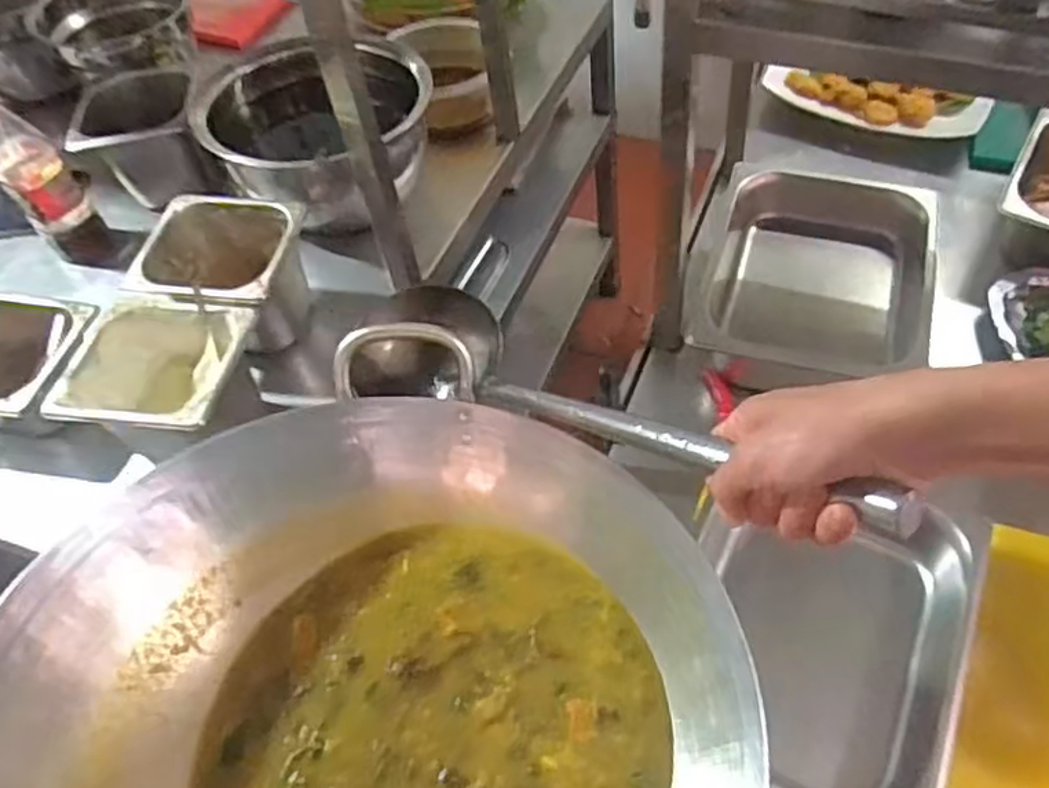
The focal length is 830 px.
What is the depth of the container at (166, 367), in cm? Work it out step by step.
Opposite edges: (39, 408), (266, 408)
Physical size ≈ 25.3 cm
Size in pixels = 266 − 39 = 227 px
Depth = focal length × physical size ÷ size in pixels = 830 × 25.3 ÷ 227 = 92.5 cm
